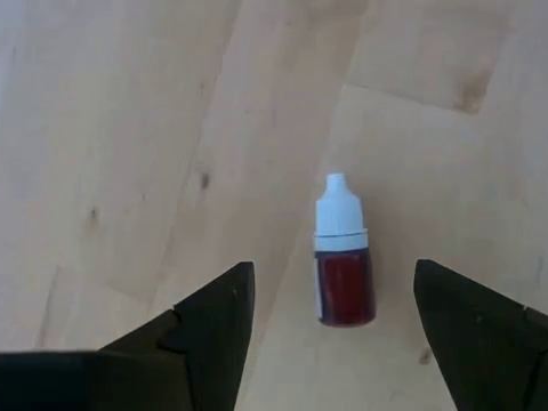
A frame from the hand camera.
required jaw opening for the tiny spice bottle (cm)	1.6
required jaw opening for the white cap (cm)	1.4
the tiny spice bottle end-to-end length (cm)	4.8
